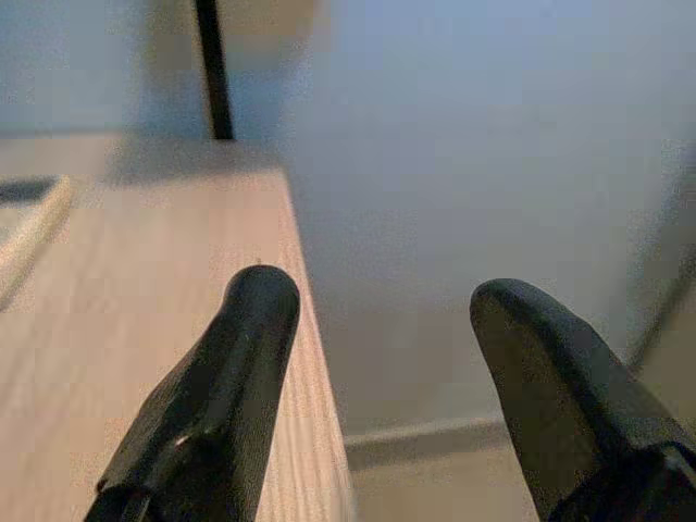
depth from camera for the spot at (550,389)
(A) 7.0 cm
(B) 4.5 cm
A
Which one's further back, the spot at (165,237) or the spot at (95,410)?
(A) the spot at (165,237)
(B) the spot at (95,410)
A
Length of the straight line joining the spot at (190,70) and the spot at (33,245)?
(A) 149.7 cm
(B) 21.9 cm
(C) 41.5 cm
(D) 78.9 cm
B
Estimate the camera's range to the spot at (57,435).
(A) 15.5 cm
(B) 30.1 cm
A
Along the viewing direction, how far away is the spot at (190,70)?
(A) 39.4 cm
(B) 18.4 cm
A
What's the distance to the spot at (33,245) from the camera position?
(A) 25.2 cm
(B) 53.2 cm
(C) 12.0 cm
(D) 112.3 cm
A
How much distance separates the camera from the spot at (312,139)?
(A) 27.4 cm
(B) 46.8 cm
B
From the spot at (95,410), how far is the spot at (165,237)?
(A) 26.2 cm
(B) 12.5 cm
B
